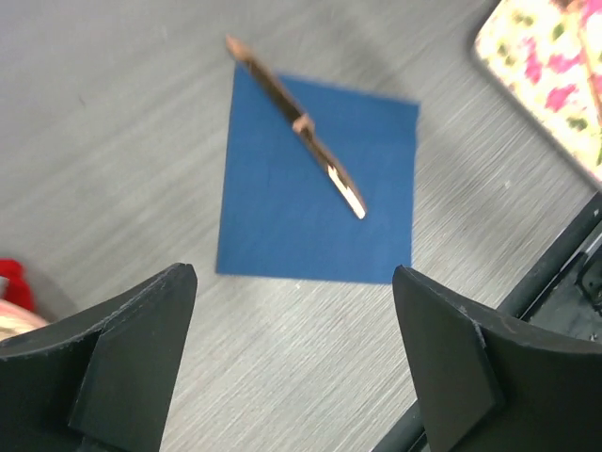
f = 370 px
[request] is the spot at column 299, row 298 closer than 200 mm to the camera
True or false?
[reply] false
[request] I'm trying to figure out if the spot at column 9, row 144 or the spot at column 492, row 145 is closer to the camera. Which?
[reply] spot at column 9, row 144
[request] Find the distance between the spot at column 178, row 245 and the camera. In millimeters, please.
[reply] 327
